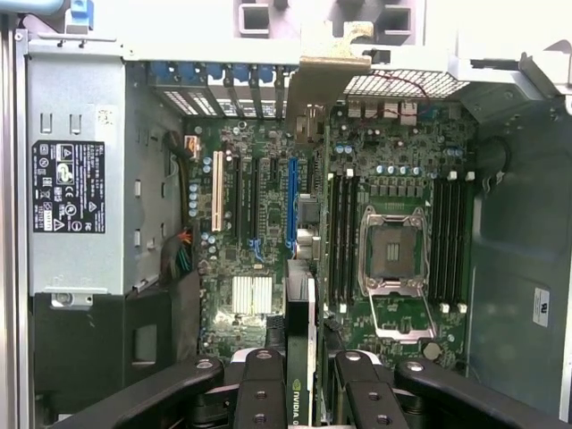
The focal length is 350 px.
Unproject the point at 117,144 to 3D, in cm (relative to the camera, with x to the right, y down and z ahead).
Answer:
(-11.7, -5.2, 24.4)

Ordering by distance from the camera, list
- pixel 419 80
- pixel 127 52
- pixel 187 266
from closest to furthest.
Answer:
pixel 127 52
pixel 419 80
pixel 187 266

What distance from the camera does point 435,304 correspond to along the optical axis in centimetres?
39.7

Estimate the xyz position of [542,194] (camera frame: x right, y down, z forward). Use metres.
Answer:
(0.215, -0.020, 0.290)

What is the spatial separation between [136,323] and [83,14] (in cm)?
22.2

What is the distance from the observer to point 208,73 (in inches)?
10.72

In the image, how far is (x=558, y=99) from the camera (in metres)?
0.25

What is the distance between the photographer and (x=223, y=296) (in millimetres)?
397

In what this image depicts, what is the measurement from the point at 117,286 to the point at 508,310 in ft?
1.14

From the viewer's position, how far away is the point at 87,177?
0.801 ft

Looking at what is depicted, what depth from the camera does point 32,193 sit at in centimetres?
24.3

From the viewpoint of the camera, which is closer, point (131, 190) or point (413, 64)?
point (413, 64)

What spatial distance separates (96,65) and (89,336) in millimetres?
190

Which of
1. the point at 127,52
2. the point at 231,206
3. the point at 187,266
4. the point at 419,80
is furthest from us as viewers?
the point at 231,206

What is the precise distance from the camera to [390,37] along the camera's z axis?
37.0 cm

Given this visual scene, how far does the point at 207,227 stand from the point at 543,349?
32.9cm

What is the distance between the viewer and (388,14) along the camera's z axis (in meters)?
0.37

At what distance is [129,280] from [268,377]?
0.658 ft

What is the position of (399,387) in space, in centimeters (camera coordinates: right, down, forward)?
(3.1, 4.6, 9.6)

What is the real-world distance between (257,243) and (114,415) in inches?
12.29

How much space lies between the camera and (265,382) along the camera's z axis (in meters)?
0.09

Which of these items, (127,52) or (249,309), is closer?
(127,52)

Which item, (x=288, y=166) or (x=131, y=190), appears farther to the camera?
(x=288, y=166)
